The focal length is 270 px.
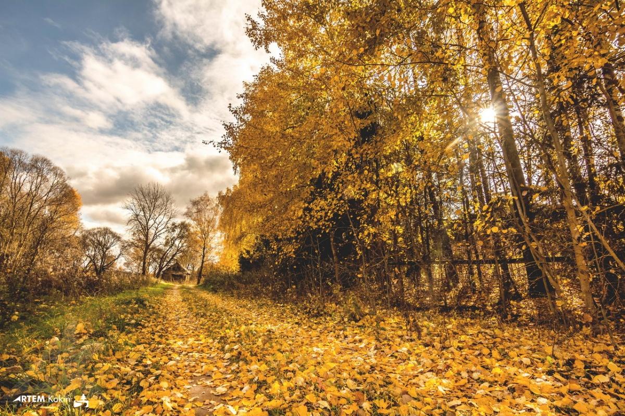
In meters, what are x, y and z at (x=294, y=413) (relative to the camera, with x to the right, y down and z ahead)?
(-0.18, 2.10, 2.72)

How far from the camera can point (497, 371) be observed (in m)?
3.42

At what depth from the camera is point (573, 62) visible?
3.59m

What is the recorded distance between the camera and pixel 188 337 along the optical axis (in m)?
6.09

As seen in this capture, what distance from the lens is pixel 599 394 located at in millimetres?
2773

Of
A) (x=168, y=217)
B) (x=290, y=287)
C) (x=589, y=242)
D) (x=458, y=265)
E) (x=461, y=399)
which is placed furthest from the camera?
(x=168, y=217)

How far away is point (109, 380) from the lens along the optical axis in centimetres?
326

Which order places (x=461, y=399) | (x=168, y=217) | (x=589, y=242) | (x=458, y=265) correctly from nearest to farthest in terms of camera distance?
(x=461, y=399) < (x=589, y=242) < (x=458, y=265) < (x=168, y=217)

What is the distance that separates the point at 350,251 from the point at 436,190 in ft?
13.2

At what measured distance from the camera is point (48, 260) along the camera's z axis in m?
10.7

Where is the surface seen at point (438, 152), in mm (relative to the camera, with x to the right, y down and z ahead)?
(2441, -1087, 5168)

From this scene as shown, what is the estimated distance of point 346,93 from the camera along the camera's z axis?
302 inches

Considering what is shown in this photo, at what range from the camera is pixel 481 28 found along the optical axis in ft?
15.5

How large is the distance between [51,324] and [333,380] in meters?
6.02

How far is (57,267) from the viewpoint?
30.9 feet

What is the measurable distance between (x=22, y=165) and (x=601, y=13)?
33910mm

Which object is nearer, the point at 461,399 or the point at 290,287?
the point at 461,399

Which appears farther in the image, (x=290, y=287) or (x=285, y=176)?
(x=290, y=287)

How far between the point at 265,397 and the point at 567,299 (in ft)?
21.2

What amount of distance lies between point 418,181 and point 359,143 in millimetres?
2992

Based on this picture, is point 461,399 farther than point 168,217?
No

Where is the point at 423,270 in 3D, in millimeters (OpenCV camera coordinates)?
(3044, 1718, 7289)

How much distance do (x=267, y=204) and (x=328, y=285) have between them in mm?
3983
